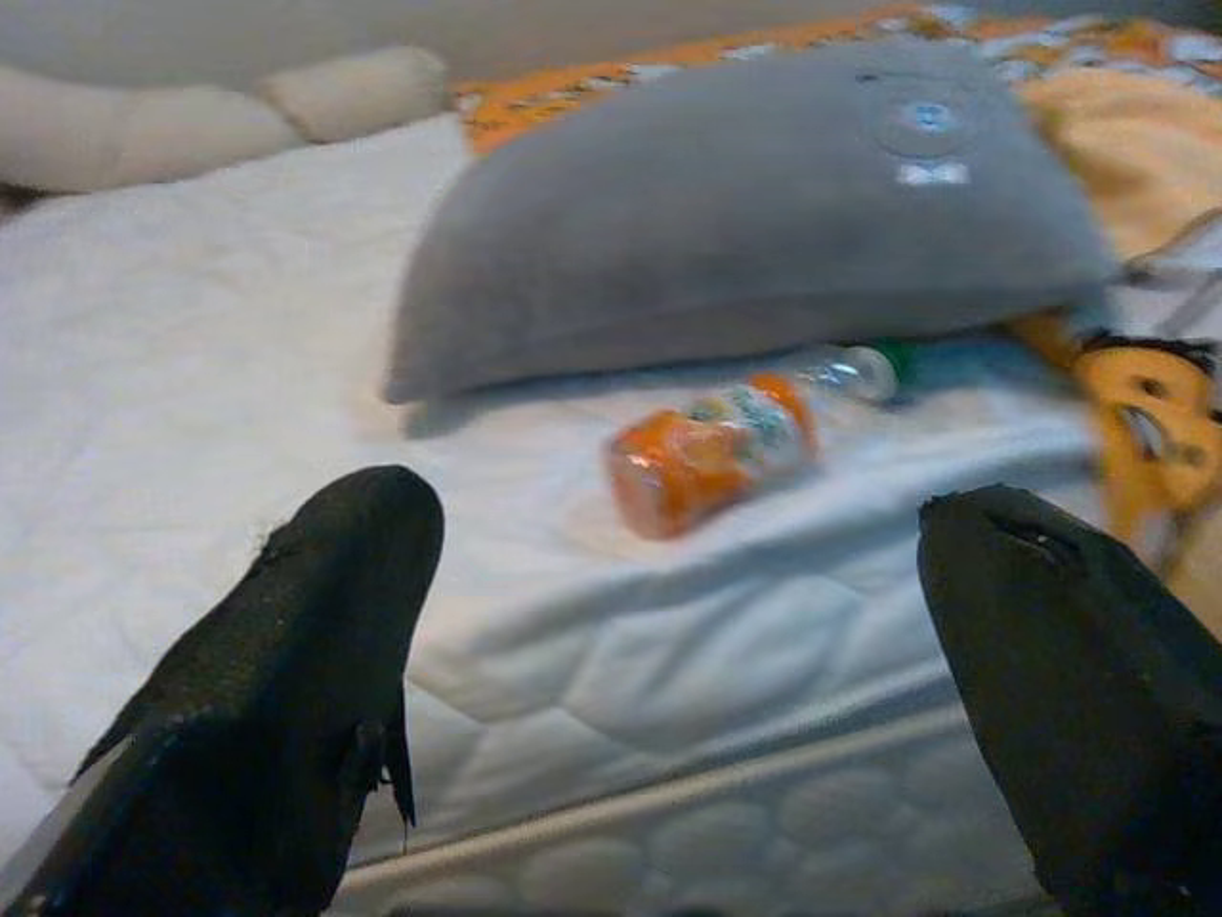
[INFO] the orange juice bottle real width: 5.1 centimetres
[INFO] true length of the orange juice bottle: 10.6 centimetres
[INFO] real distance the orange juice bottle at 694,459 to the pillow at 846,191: 16.0 centimetres
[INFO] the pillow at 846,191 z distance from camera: 39.2 centimetres
